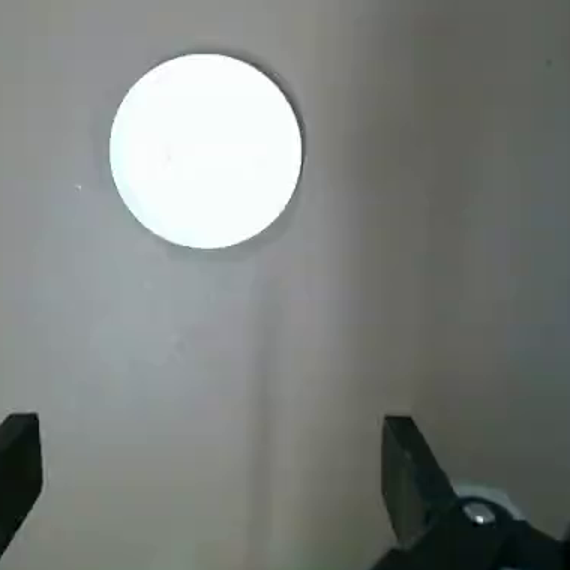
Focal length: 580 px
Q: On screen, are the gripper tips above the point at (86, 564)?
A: Yes.
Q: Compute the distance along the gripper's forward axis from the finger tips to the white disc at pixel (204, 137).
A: 43.0 cm.
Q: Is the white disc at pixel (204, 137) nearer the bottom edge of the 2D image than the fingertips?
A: No.
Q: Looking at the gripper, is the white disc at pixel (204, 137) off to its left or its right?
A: Left.
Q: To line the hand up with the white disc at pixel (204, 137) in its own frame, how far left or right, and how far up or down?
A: 3.9 cm left, 9.4 cm up.
